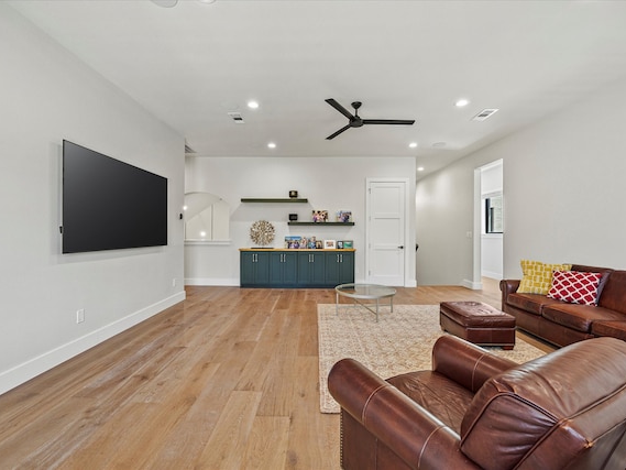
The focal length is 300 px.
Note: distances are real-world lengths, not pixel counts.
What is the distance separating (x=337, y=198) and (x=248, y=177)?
79.1 inches

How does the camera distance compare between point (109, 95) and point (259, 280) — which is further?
point (259, 280)

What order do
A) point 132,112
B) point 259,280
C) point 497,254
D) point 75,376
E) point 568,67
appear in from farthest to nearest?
point 497,254
point 259,280
point 132,112
point 568,67
point 75,376

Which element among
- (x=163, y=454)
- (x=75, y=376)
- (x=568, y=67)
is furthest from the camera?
(x=568, y=67)

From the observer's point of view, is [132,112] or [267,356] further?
[132,112]

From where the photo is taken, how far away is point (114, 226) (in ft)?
10.7

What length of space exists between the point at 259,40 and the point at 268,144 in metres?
3.04

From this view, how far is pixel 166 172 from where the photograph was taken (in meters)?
4.49

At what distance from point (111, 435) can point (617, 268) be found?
5.00 meters

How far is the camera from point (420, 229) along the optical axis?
887 cm

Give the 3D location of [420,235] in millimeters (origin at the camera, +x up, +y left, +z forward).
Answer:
(0, -3171, 8843)

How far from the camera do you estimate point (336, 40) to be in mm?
2599

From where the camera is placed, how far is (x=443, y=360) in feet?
5.21

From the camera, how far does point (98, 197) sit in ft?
9.84

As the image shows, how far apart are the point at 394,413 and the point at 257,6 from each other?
2.69m

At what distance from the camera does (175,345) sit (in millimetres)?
3077

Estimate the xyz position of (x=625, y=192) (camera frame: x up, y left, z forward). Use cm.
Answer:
(47, -343, 334)

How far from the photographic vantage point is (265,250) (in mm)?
6152

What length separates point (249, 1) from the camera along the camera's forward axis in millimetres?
2168

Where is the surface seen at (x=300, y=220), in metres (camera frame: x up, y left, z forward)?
(0.32, 0.27, 6.56)

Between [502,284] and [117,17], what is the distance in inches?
191

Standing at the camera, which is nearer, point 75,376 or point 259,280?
point 75,376

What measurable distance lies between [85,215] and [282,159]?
4.26m
